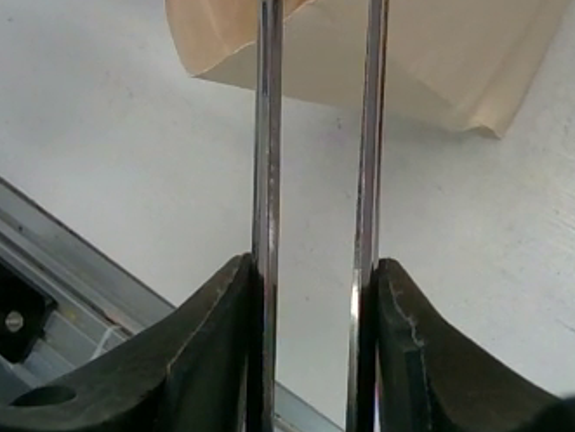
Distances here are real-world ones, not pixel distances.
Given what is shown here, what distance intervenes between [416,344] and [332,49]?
0.20 metres

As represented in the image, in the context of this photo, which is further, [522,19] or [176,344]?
[522,19]

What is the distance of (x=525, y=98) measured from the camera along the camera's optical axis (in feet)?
1.62

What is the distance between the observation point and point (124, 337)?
612 mm

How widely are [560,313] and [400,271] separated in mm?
384

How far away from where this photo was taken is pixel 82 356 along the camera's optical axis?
2.054 ft

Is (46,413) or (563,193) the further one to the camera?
(563,193)

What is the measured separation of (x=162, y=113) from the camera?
2.024 ft

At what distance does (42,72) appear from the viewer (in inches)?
26.61

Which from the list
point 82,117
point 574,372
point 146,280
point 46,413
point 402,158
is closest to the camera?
point 46,413

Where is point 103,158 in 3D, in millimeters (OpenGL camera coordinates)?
(-168, 53, -637)

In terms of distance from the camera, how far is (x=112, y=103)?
64.0 centimetres

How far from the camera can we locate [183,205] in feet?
1.97

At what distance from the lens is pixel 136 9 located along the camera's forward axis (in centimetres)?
63.9

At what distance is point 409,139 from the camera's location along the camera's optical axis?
0.53m

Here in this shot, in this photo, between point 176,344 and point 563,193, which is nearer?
point 176,344

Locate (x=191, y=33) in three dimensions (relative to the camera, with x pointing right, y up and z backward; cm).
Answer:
(-3.7, 7.1, -26.7)

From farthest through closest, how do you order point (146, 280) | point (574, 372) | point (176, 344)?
point (146, 280), point (574, 372), point (176, 344)

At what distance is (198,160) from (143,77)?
100 mm

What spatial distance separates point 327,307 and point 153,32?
30.0 centimetres

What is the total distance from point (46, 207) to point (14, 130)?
0.288ft

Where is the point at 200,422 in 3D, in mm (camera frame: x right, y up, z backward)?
(-11, -27, -91)

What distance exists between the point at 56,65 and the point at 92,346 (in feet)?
0.89
